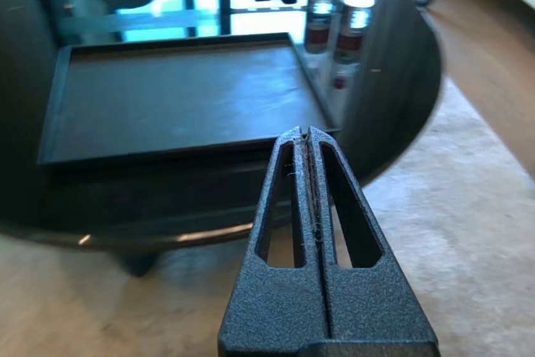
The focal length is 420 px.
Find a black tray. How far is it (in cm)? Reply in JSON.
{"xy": [161, 99], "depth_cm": 58.3}
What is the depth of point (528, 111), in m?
1.32
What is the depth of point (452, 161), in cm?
114.6
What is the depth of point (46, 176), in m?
0.49
